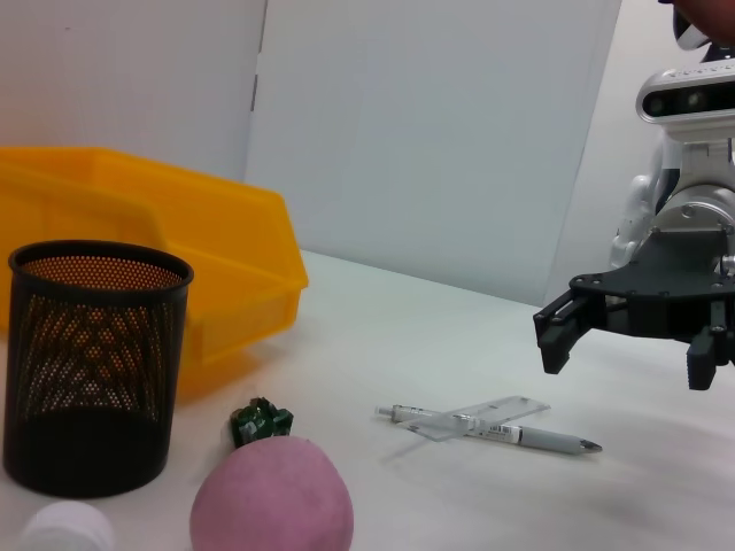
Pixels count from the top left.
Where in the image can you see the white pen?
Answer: (505, 432)
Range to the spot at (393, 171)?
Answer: 851 millimetres
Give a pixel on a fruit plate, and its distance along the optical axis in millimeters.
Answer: I can't find the fruit plate in this picture.
